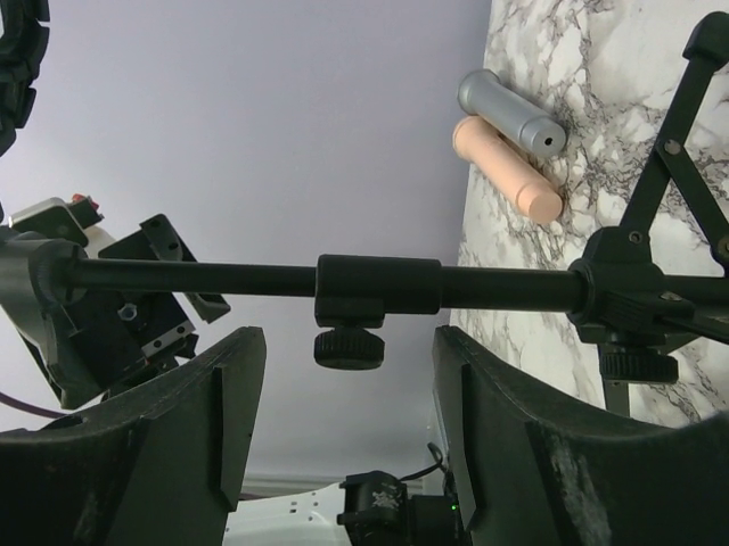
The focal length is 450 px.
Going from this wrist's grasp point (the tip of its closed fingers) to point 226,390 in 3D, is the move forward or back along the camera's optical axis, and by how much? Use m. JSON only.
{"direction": "back", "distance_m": 0.047}

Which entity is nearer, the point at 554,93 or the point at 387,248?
the point at 554,93

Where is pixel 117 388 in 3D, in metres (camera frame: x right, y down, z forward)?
(-0.198, 0.090, 0.352)

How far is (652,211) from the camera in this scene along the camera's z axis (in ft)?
0.50

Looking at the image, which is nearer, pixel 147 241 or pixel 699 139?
pixel 699 139

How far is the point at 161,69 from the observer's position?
0.63 metres

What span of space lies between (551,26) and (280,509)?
595 mm

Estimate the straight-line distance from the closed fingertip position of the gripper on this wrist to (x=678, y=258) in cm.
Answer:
15.9

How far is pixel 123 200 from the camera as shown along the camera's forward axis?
70.7cm

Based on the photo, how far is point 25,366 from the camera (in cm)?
78.8

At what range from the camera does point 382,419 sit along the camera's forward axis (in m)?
0.87

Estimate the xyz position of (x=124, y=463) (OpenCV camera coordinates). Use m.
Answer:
(-0.033, 0.026, 0.061)

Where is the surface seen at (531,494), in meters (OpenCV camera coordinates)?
(0.023, 0.030, 0.062)

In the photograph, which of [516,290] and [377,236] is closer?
[516,290]

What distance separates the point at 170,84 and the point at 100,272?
1.952 ft

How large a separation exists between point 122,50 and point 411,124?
0.42 m

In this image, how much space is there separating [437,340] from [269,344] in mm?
706

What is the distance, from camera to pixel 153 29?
1.997 ft

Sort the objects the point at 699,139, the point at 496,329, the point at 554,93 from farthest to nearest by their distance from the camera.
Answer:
the point at 496,329 → the point at 554,93 → the point at 699,139

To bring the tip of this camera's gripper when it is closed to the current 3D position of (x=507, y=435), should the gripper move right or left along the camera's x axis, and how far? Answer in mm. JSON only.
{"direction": "right", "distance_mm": 28}

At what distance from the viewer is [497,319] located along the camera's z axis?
1.548 ft

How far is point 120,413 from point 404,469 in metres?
0.93

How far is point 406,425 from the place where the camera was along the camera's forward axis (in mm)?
875

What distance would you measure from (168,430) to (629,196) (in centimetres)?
25.4

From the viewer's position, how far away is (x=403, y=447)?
2.947ft

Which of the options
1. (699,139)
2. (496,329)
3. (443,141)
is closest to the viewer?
(699,139)

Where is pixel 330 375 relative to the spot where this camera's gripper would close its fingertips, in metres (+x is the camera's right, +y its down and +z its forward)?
(-0.062, 0.167, 0.683)
